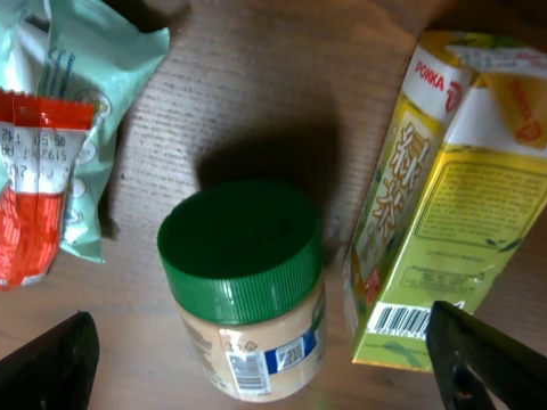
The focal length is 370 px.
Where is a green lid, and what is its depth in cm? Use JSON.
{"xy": [238, 240], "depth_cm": 13.9}
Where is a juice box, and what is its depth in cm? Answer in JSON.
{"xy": [499, 117], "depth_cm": 9.9}
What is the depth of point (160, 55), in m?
0.126
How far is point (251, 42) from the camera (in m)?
0.141
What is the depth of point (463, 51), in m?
0.111
